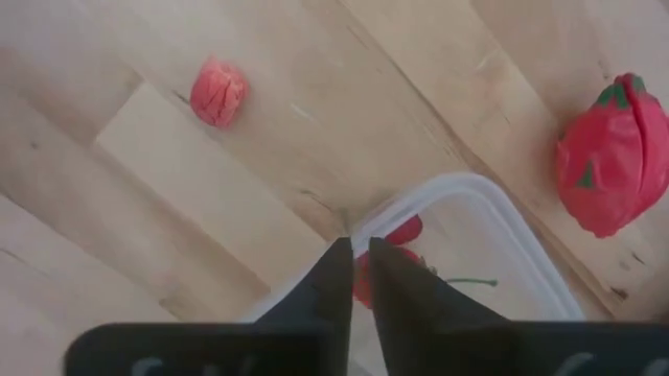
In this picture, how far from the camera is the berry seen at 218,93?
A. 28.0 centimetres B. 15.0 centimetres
B
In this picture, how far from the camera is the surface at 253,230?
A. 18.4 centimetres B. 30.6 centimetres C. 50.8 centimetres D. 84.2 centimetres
A
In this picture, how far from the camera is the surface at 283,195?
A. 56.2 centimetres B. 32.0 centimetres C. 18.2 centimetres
C
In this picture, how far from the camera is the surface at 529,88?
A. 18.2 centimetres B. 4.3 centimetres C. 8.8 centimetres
A
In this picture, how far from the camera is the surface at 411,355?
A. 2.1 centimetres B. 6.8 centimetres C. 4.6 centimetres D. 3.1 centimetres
B
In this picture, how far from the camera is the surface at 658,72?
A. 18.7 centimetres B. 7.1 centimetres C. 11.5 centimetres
A
